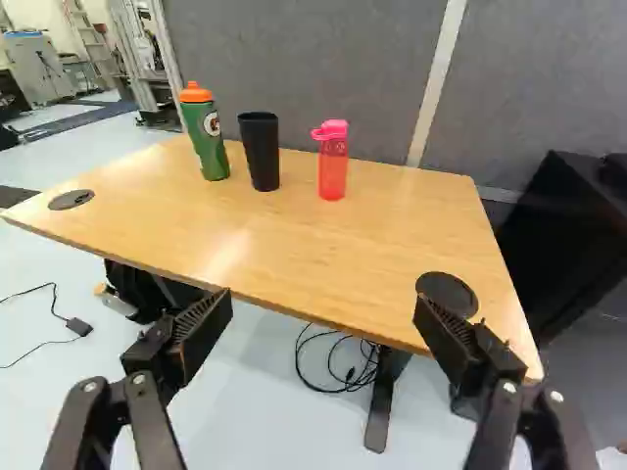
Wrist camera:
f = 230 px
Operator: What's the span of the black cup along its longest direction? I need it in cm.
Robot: close to 18 centimetres
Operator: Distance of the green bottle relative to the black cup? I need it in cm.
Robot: Somewhere around 15 centimetres.
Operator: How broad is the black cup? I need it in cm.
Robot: Approximately 8 centimetres.
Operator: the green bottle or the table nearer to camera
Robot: The table, I think.
